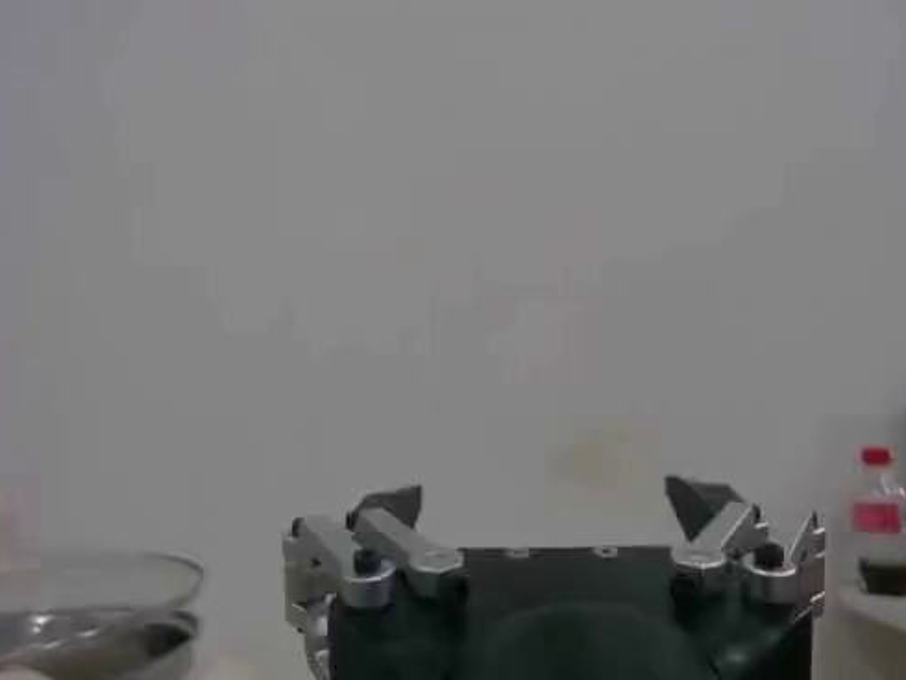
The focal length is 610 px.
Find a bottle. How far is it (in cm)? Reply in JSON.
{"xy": [890, 562], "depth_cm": 70.1}
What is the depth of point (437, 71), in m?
0.748
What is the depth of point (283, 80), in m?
0.714
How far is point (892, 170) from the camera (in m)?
0.851
